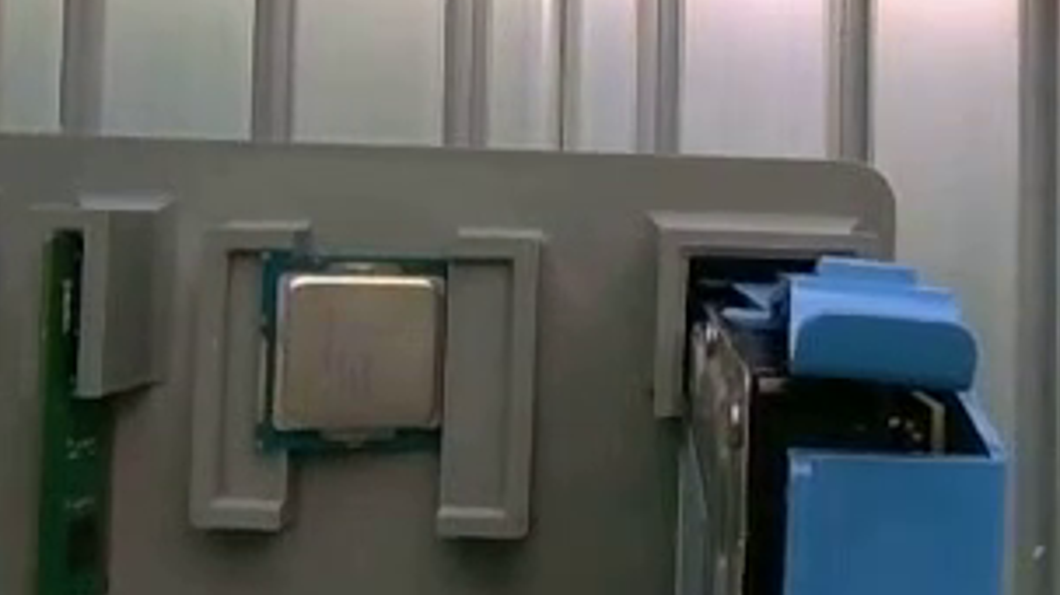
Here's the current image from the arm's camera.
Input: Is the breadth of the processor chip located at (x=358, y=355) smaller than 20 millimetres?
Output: No.
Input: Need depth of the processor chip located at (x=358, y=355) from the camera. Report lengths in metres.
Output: Approximately 0.262 metres.
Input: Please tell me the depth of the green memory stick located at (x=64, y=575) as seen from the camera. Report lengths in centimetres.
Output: Approximately 25.1 centimetres.
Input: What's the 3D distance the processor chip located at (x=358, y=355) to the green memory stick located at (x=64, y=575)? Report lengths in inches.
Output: Approximately 2.6 inches.
